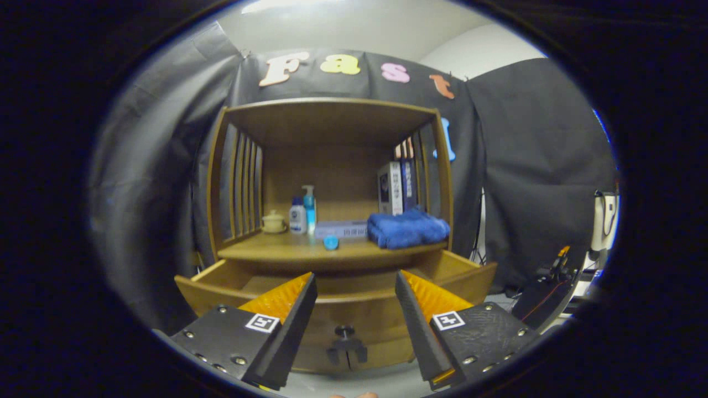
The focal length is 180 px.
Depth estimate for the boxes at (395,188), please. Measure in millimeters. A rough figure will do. 540 millimetres.
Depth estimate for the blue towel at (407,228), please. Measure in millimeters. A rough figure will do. 360 millimetres.
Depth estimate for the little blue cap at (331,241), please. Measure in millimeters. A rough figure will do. 368 millimetres.
